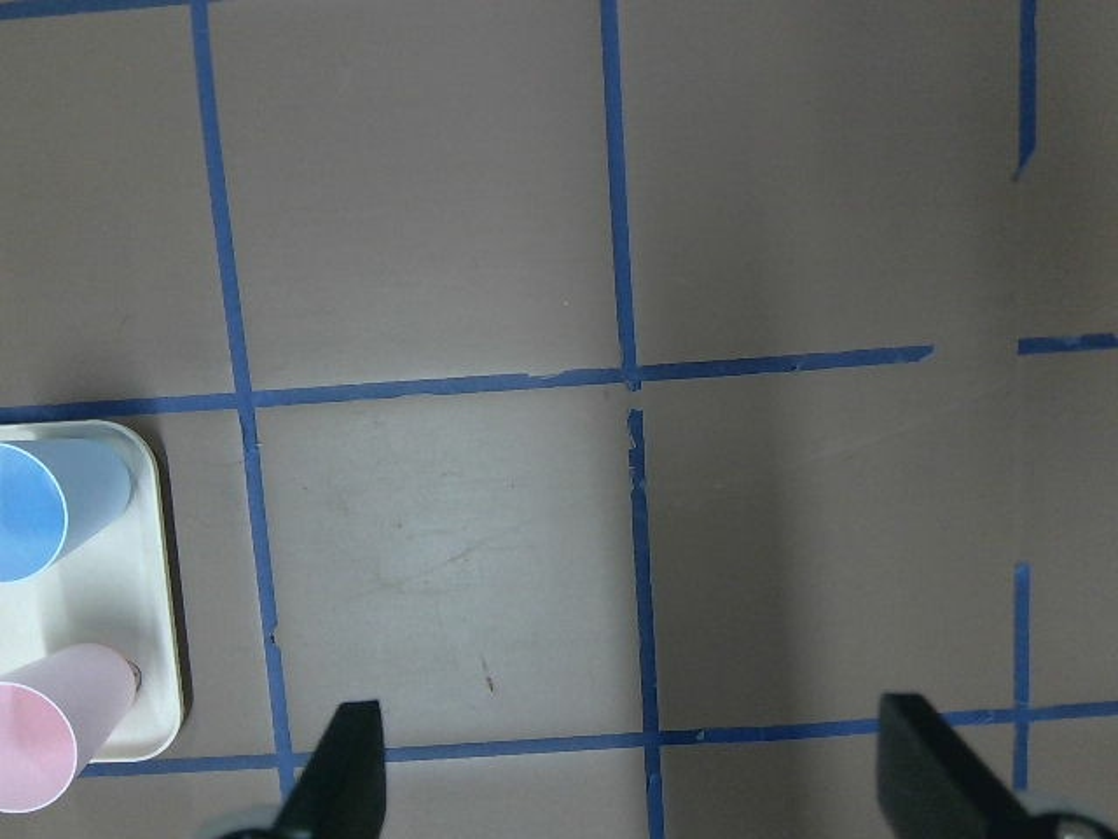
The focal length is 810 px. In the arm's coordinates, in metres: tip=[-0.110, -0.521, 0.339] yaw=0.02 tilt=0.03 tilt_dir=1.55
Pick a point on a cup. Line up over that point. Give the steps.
Cup: pixel (63, 703)
Spot straight below the gripper: (587, 467)
Gap right in the image: about -0.293 m
Gap up in the image: about -0.116 m
Image right, in the arm's axes = (cos(yaw), sin(yaw)) = (cos(0.02), sin(0.02)) = (1.000, 0.020)
Image up, in the arm's axes = (-sin(yaw), cos(yaw)) = (-0.020, 1.000)
Move = gap right * image right + gap up * image up = -0.293 * (1.000, 0.020) + (-0.116) * (-0.020, 1.000) = (-0.291, -0.122) m
Goal = tip + move = (-0.110, -0.521) + (-0.291, -0.122) = (-0.401, -0.643) m
Distance to move = sqrt((-0.291)^2 + (-0.122)^2) = 0.316 m
Lined up before moving (within 0.02 m)? 0.316 >= 0.02, so no
